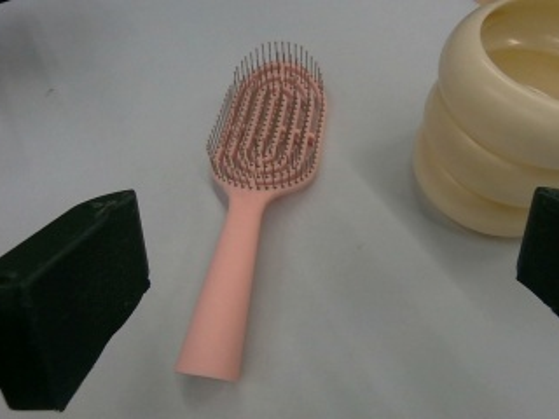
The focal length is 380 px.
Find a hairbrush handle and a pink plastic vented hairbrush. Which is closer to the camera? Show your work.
Hairbrush handle: at (212, 351), depth ≈ 17.6 cm
Pink plastic vented hairbrush: at (268, 130), depth ≈ 26.4 cm
Depths: 17.6 < 26.4
Closer: hairbrush handle
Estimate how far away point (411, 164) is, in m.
0.261
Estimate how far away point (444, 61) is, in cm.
18.5
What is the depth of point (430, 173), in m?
0.227
